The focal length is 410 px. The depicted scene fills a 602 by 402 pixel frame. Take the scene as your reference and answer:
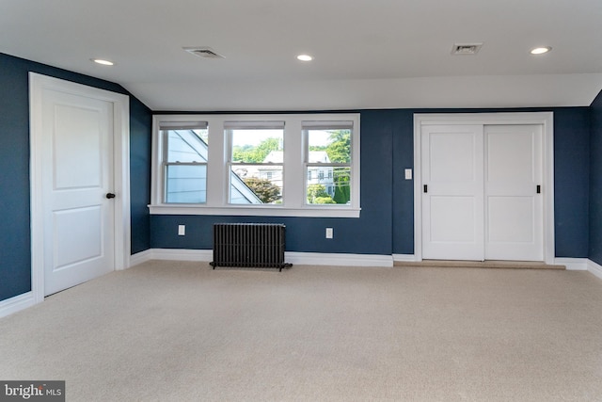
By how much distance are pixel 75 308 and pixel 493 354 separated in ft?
10.6

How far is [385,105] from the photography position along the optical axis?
4926 mm

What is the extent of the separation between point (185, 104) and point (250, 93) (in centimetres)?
91

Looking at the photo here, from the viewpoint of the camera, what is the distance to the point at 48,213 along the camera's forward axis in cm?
379

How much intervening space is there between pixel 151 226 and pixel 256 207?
1.43 m

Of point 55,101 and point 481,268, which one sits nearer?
point 55,101

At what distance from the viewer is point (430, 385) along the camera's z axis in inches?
85.6

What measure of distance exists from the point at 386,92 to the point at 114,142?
3.15 m

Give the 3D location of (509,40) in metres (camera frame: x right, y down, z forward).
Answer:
(1.56, -1.20, 3.04)

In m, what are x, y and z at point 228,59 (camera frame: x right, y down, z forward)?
(-0.65, -1.25, 3.62)

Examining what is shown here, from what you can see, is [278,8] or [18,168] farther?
[18,168]

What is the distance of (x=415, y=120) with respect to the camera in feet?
16.4

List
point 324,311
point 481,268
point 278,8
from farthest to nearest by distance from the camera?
point 481,268 → point 324,311 → point 278,8

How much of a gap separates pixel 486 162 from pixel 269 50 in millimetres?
3167

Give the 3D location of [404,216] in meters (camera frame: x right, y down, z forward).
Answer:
(1.29, 0.19, 5.05)

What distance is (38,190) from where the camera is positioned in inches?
142

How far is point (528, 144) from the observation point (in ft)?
16.3

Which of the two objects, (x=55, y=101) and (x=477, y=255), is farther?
(x=477, y=255)

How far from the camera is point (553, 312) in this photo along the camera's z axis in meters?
3.33

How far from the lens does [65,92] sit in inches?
154

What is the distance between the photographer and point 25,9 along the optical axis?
2.47 meters

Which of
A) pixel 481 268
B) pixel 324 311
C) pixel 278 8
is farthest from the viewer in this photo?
pixel 481 268

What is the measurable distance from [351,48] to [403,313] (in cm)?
217
